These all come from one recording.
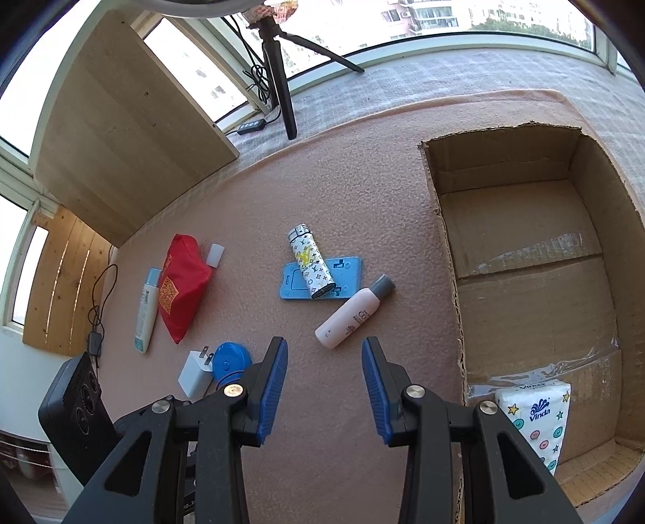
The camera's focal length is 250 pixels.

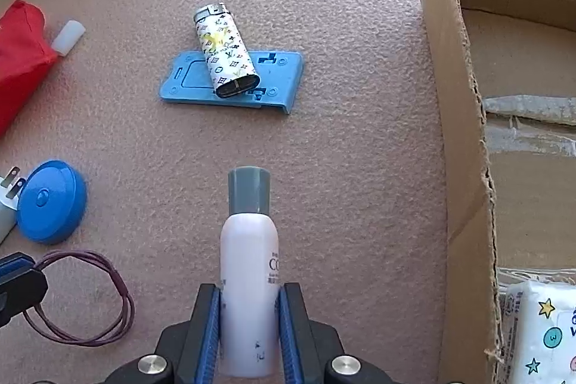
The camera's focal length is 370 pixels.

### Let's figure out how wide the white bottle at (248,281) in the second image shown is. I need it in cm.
1.9

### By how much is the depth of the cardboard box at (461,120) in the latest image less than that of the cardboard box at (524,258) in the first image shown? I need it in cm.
3.0

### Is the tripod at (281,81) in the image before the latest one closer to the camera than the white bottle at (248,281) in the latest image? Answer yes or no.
no

